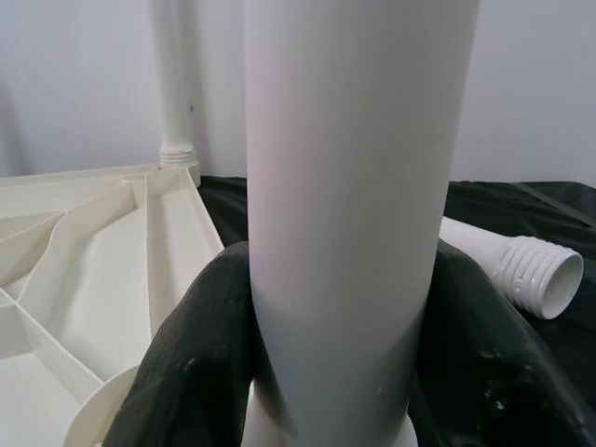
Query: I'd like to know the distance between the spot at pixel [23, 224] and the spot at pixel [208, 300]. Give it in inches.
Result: They're about 14.3 inches apart.
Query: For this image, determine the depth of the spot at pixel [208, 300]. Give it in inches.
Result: 2.4 inches.
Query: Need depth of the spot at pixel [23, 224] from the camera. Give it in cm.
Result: Roughly 33.9 centimetres.
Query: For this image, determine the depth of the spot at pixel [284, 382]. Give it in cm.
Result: 6.8 centimetres, roughly.
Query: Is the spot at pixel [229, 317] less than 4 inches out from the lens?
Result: Yep
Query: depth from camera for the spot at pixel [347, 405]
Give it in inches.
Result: Estimated at 2.7 inches.
